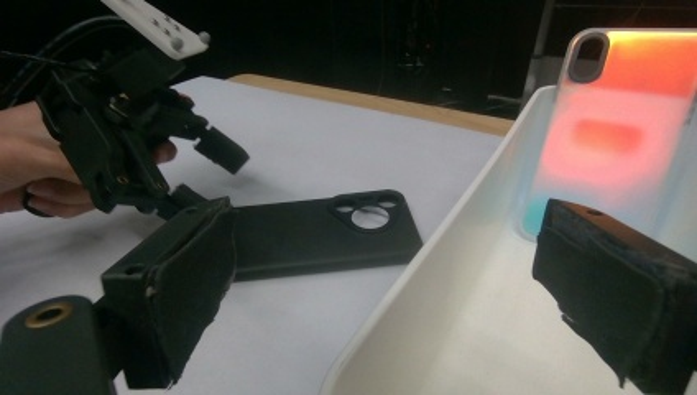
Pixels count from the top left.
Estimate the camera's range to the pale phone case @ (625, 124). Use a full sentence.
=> The pale phone case @ (625, 124) is at a depth of 9.0in.
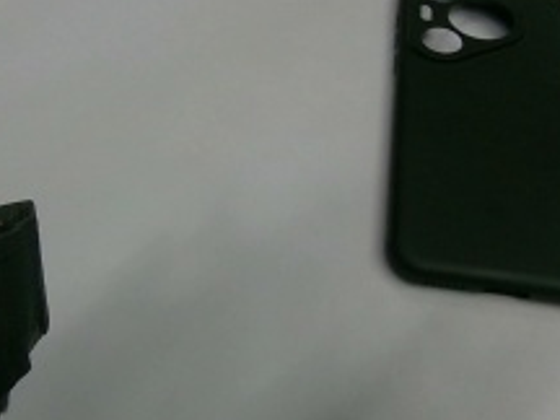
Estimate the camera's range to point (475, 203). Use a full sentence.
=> Point (475, 203) is at a depth of 7.9in.
